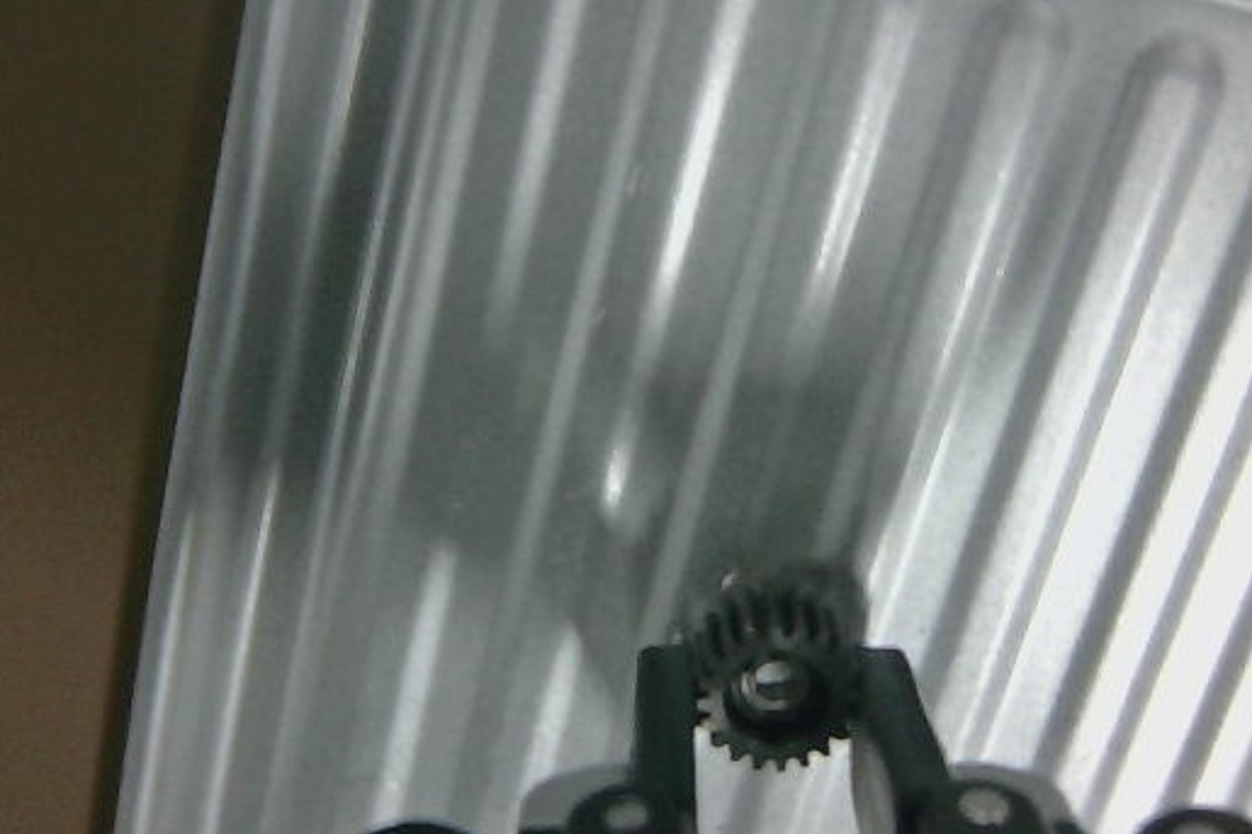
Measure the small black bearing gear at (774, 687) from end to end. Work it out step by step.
Real size: about 2.4 cm
Edges: (774, 577), (774, 762)
Size in the image = 762 - 577 = 185 px
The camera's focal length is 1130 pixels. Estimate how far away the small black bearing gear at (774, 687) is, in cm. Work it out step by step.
Distance = focal length * real size / size in the image = 1130 * 2.4 / 185 = 14.7 cm
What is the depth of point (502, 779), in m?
0.17
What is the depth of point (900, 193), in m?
0.15
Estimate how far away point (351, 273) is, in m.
0.15
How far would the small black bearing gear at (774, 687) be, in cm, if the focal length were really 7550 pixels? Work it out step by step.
Distance = focal length * real size / size in the image = 7550 * 2.4 / 185 = 97.9 cm
